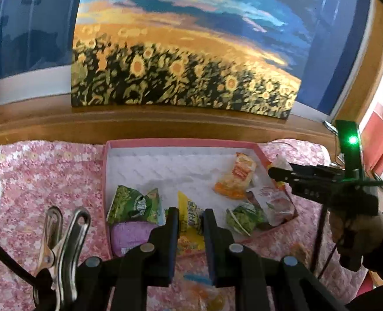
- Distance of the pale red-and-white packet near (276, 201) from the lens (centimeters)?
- Somewhere near 25.0 cm.
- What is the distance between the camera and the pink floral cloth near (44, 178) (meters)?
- 0.197 m, roughly.
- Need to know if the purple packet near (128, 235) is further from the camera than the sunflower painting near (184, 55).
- no
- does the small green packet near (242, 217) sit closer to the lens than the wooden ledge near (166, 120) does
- yes
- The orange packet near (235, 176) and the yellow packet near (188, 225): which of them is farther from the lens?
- The orange packet is the more distant one.
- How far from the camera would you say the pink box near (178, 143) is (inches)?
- Approximately 11.6 in.
